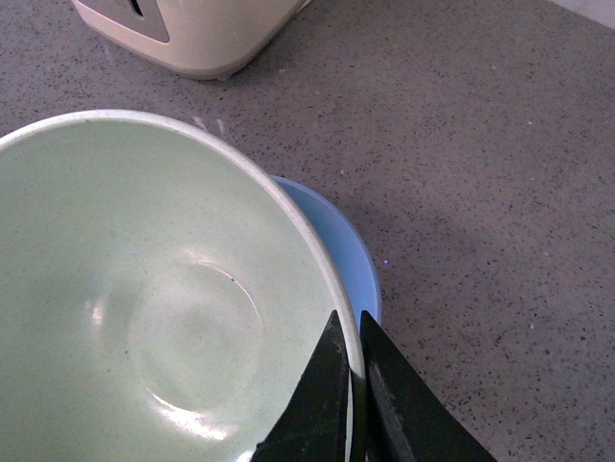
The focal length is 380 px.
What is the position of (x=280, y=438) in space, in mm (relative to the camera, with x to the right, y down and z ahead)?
(-4, 32, 60)

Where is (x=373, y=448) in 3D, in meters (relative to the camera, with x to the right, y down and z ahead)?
(0.013, 0.043, 0.076)

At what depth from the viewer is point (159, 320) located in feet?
0.47

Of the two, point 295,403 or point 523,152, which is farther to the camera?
point 523,152

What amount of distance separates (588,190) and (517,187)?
0.05 meters

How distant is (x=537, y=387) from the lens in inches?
8.68

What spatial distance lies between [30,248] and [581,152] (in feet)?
1.10

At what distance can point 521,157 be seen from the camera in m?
0.28

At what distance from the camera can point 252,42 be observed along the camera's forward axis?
26.6 centimetres

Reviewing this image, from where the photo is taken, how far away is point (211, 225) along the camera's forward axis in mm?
129

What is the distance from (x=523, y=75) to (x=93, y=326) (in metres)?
0.34

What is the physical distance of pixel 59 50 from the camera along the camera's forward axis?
29.7cm

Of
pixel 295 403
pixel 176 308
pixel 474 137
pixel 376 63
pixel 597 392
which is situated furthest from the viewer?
pixel 376 63

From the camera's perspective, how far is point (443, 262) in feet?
0.81

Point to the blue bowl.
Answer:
(342, 250)

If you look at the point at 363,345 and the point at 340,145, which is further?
the point at 340,145

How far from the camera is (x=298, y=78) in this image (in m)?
0.29

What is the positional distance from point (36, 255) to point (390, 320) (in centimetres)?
18.1
